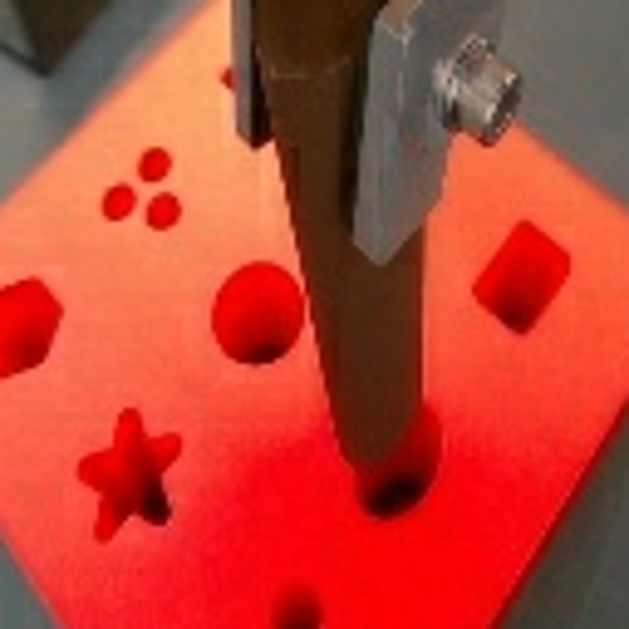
### Need depth of point column 611, row 567 from the camera. Use millimeters.
around 300 mm

### Measure the straight-line distance from point column 395, row 90 to point column 572, row 208. Use millimeters.
around 215 mm

### How far are point column 488, row 488 and point column 203, row 626 from each other, in millimeters?
around 101 mm

### Let me know the depth of point column 203, row 626. Use millimeters.
around 248 mm

